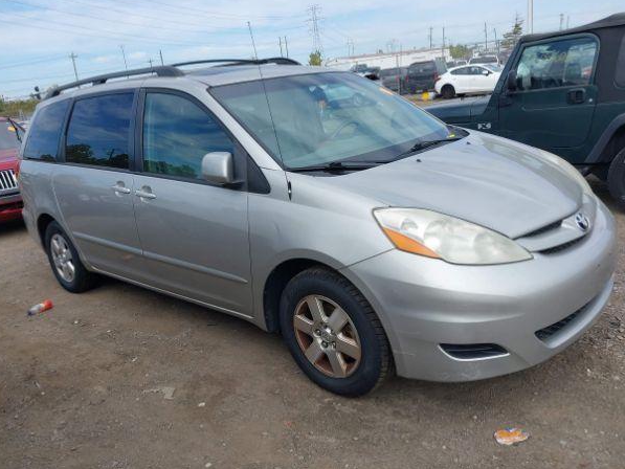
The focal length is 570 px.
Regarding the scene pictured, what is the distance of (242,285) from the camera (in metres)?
3.42

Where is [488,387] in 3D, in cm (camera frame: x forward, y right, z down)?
(311, 96, 84)

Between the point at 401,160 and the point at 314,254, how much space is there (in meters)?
0.88

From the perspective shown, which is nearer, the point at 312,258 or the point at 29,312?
the point at 312,258

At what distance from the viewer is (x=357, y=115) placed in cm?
382

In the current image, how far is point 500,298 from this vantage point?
8.26 feet

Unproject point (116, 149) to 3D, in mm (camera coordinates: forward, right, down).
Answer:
(4199, -1448, -631)

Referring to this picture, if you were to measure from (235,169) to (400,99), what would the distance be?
1.70 meters

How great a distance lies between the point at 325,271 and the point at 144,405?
137 cm

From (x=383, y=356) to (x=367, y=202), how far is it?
764 millimetres

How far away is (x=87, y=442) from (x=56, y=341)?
1.56 metres

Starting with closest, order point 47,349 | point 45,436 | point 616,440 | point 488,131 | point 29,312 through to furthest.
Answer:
point 616,440
point 45,436
point 47,349
point 29,312
point 488,131

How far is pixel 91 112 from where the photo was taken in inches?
178

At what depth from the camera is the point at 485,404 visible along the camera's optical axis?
2973 mm

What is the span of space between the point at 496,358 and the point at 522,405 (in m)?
0.49

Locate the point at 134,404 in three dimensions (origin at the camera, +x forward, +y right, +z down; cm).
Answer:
(333, -105, 100)

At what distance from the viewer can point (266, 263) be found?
3.19 meters

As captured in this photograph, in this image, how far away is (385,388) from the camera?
10.5 ft

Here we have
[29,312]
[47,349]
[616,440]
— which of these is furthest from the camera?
[29,312]

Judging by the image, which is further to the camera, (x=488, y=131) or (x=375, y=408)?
(x=488, y=131)

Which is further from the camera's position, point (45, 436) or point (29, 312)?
point (29, 312)

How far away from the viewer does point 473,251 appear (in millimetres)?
2615

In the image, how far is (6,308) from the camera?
5250 millimetres
